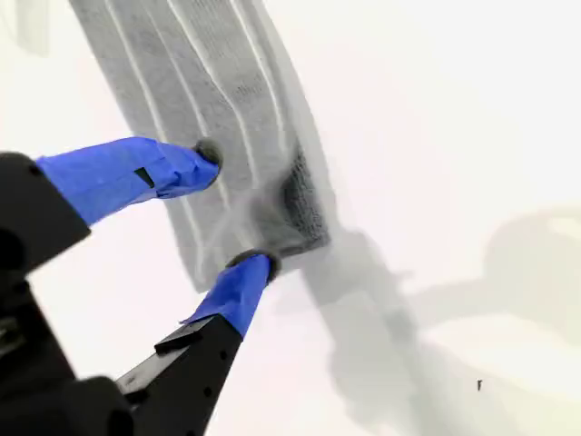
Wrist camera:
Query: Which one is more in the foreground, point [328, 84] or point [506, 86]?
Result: point [506, 86]
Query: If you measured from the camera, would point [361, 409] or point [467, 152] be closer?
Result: point [467, 152]
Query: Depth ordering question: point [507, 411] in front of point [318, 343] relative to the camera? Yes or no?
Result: yes
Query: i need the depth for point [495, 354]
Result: around 18.4 cm
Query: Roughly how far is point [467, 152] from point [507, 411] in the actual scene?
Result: around 11.6 cm
